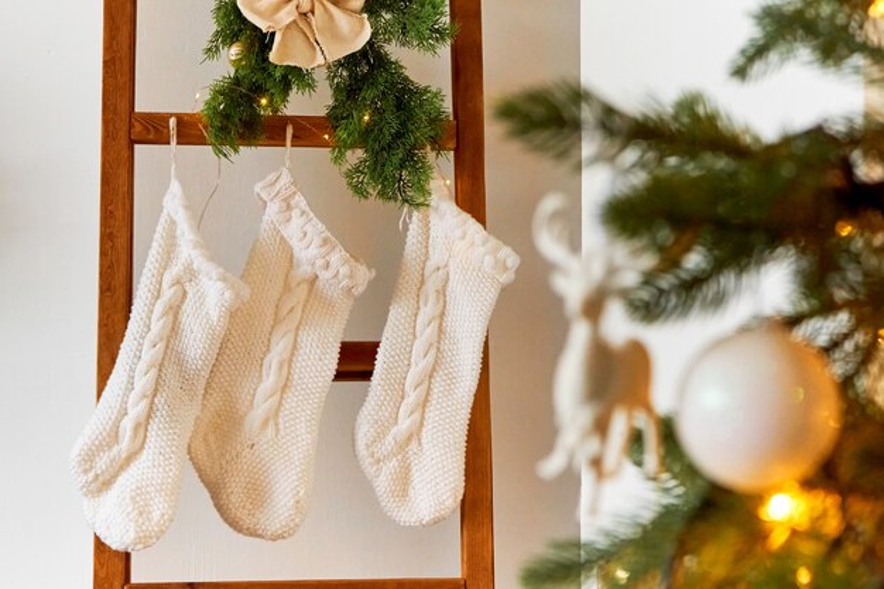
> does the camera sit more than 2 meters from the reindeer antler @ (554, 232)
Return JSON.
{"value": false}
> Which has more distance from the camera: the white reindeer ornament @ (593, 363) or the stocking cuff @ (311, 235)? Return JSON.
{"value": "stocking cuff"}
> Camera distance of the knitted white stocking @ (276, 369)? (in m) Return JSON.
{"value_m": 1.98}
